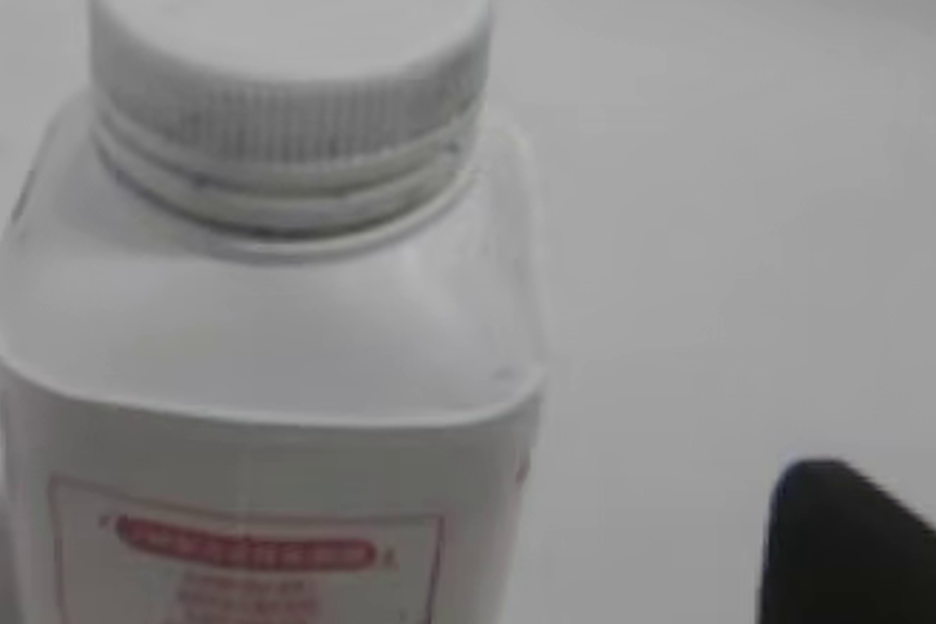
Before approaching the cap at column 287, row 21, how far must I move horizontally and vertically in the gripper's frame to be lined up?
0.5 cm left, then 4.5 cm up
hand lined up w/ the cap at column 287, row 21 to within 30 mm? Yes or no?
no
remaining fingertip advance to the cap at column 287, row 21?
1.5 cm
